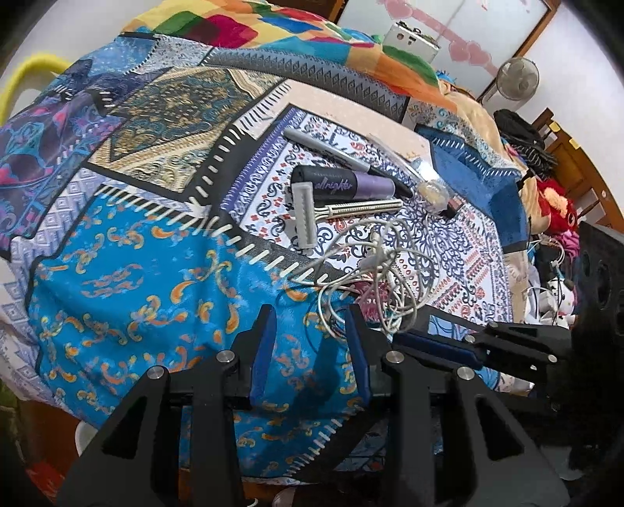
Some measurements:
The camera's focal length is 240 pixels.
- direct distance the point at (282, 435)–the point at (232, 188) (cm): 19
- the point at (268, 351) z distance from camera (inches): 4
